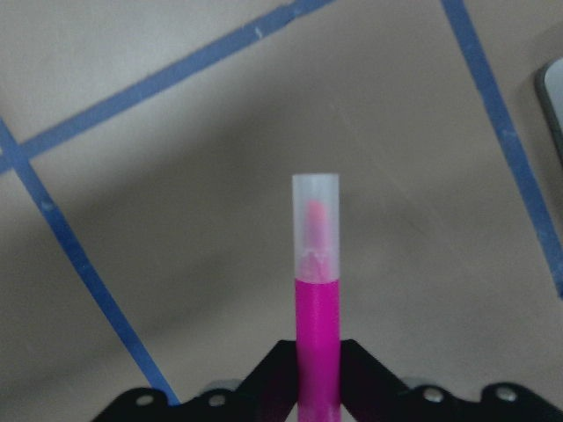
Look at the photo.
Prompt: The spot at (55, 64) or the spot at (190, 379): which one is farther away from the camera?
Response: spot at (190, 379)

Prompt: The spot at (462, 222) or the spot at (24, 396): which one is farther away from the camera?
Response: spot at (24, 396)

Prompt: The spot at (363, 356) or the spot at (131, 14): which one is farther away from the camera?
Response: spot at (131, 14)

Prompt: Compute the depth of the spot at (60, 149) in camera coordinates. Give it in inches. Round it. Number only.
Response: 9

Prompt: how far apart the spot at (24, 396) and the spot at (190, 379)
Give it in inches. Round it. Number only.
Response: 4

